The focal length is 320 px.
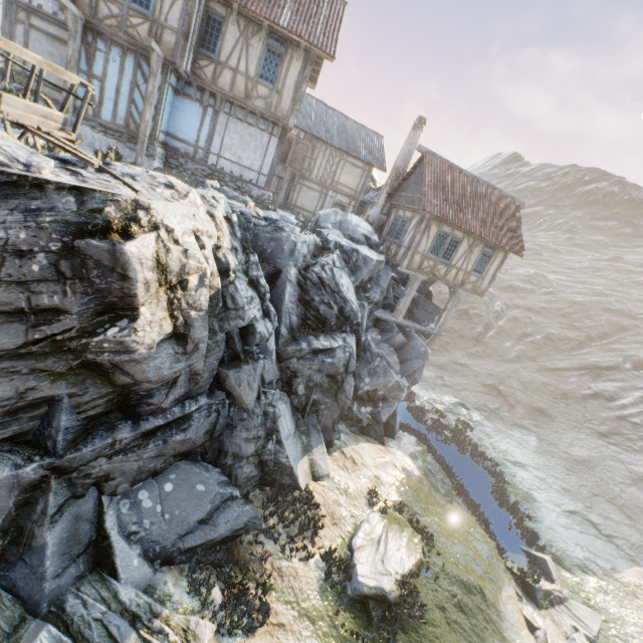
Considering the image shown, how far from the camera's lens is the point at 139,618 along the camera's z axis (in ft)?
20.2

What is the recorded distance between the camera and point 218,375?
8.46m

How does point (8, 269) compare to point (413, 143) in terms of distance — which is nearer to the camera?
point (8, 269)

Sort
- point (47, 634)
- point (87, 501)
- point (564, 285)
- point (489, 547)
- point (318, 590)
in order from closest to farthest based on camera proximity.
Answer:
point (47, 634) → point (87, 501) → point (318, 590) → point (489, 547) → point (564, 285)

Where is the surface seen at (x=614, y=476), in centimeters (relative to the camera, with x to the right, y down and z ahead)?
(2003, 1061, 2198)

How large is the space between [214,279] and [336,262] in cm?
670

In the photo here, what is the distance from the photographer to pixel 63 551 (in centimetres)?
595

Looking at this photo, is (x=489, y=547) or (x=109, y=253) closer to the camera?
(x=109, y=253)

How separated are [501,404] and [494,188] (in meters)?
18.4

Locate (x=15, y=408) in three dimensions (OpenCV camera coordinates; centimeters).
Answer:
(-485, 138, 509)

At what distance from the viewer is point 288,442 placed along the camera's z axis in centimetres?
1051

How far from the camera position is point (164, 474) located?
7.71m

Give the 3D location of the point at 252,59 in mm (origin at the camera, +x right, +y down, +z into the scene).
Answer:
(-2885, -10971, 13477)

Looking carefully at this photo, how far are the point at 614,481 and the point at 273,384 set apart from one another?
84.1ft

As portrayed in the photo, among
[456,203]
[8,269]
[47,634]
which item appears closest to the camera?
[8,269]

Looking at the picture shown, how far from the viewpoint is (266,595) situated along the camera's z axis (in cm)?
787

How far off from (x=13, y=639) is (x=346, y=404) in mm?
10244

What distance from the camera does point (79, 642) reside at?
552 centimetres

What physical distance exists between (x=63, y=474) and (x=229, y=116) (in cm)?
1490

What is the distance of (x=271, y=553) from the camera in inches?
342

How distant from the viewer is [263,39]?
13227 millimetres

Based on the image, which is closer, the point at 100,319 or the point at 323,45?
the point at 100,319

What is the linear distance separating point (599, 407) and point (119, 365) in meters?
36.6
